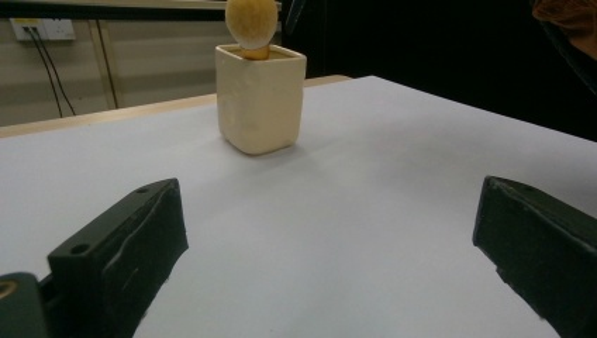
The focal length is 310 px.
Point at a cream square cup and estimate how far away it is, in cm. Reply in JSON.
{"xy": [258, 85], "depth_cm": 30.6}
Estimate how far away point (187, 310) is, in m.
0.185
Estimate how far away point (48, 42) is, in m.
1.127
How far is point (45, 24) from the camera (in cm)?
109.4
